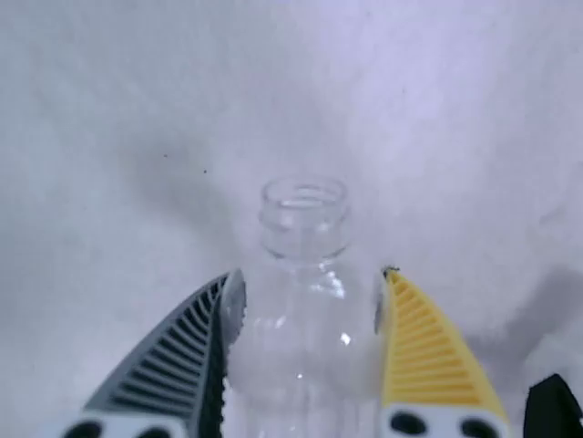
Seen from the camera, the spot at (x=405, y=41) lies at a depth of 12.2 centimetres.
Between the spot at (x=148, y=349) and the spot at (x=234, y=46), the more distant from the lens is the spot at (x=234, y=46).
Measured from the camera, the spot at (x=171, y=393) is 8.2 centimetres away.
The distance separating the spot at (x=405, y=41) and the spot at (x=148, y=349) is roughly 10.9 centimetres.
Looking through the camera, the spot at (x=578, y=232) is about 14.1 centimetres away.
